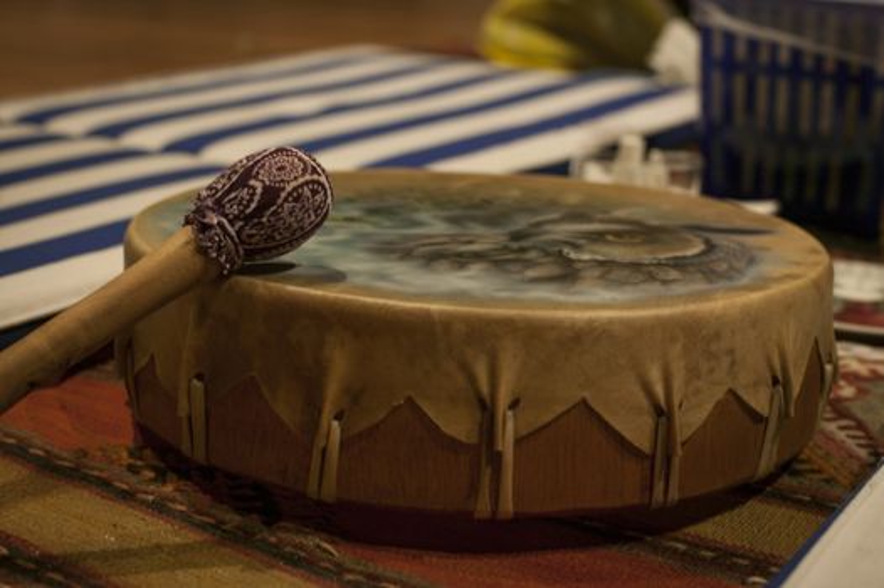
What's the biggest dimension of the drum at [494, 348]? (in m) About 0.401 metres, I think.
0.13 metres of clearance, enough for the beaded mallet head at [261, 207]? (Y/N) Y
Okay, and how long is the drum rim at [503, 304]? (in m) close to 0.389 metres
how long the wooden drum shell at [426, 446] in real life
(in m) Looks like 0.373 metres.
